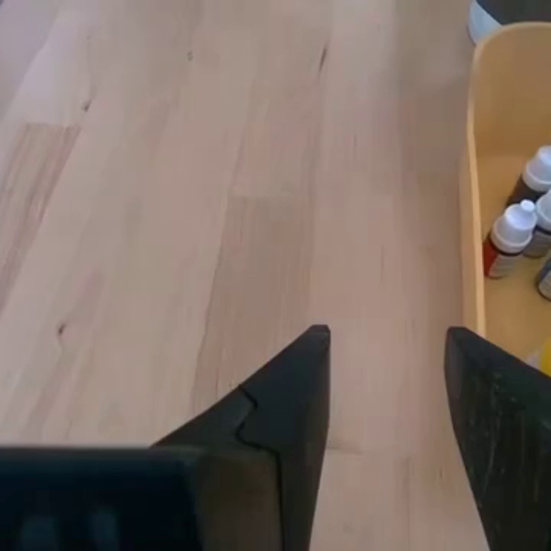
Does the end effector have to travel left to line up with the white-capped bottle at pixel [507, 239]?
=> No
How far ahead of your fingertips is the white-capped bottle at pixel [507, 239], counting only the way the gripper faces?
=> About 0.118m
